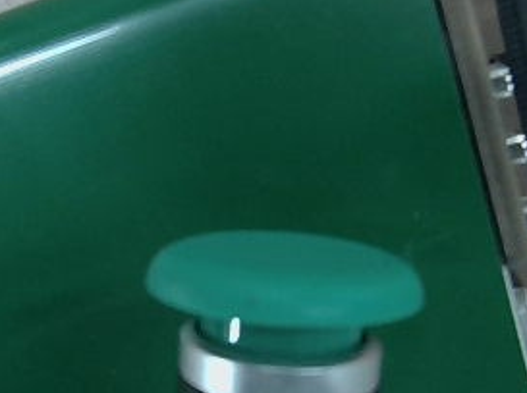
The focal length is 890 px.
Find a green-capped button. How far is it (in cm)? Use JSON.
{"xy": [282, 297], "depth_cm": 13.5}
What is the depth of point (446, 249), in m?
0.181
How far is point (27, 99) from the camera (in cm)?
18.5
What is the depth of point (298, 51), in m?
0.173
